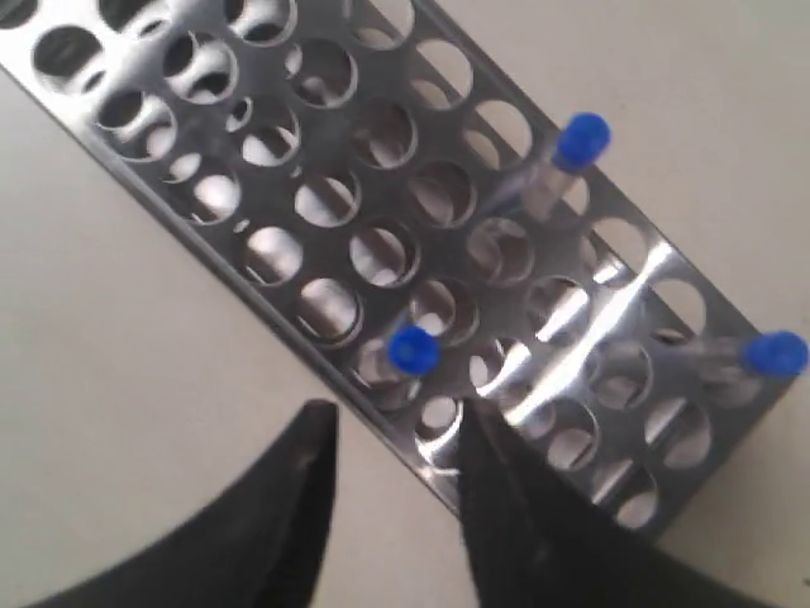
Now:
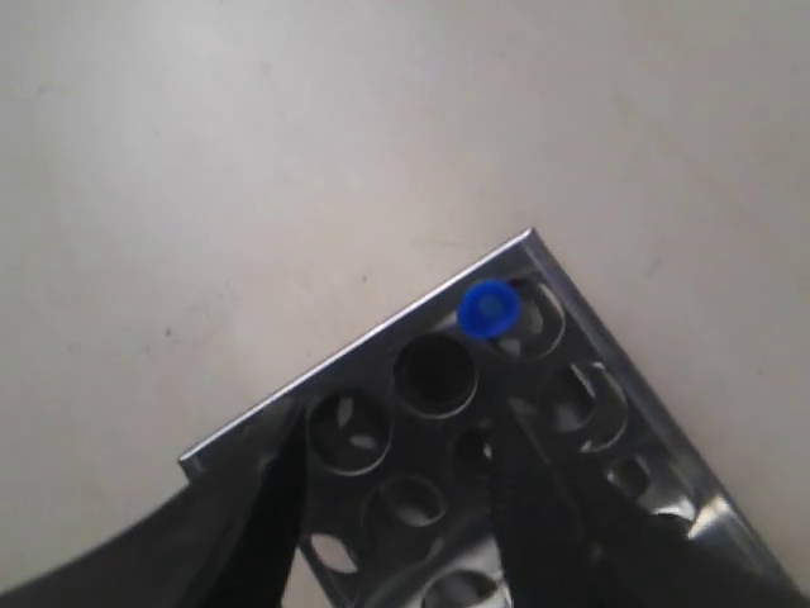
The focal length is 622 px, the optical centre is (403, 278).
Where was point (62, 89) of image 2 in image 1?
out of view
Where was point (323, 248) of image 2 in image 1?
out of view
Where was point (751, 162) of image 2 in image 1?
out of view
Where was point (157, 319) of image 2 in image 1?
out of view
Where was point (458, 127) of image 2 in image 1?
out of view
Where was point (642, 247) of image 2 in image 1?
out of view
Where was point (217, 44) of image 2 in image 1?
out of view
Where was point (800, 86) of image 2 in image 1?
out of view
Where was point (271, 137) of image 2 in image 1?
out of view
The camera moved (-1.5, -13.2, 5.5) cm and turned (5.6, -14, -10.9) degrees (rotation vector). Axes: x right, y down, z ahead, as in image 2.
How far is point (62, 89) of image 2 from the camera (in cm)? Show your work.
In image 1: out of view, so can't triangulate
Depth ≈ 27.6 cm
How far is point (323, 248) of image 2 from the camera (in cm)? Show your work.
In image 1: out of view, so can't triangulate
Depth ≈ 25.3 cm
